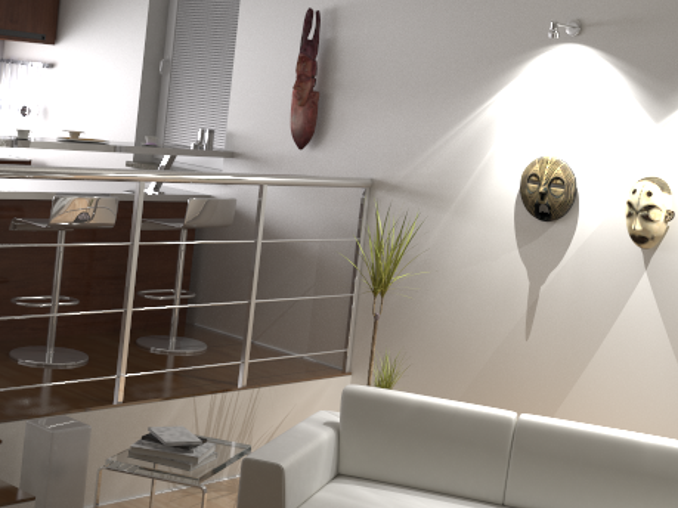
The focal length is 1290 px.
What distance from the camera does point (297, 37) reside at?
23.8ft

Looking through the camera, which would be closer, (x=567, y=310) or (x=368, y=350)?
(x=567, y=310)

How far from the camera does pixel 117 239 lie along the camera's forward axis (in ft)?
24.0

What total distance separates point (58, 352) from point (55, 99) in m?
2.69

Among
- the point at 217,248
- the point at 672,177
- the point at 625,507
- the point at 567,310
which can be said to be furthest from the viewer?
the point at 217,248

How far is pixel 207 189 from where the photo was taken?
777 centimetres

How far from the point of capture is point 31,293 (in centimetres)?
697

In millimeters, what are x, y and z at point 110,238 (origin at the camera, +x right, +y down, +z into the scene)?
(-1273, -93, 7287)

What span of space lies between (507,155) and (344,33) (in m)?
1.29

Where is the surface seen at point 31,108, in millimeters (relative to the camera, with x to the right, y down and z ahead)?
(-2120, -1012, 8987)

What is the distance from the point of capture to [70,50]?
28.5ft

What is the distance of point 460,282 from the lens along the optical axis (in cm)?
650

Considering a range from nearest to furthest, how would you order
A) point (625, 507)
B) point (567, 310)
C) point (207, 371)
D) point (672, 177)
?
point (625, 507) → point (672, 177) → point (567, 310) → point (207, 371)

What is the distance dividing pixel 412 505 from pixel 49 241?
2.88 meters

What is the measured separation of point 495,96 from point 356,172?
3.23ft

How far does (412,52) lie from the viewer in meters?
6.68

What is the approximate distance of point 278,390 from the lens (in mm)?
6618

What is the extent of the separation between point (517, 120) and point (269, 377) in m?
1.82

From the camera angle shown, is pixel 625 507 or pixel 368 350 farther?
pixel 368 350

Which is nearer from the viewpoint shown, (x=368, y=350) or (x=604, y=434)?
(x=604, y=434)

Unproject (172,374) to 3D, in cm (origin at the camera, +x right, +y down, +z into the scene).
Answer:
(-83, 59, 654)

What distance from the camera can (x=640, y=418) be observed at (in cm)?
583

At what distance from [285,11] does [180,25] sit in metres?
1.09
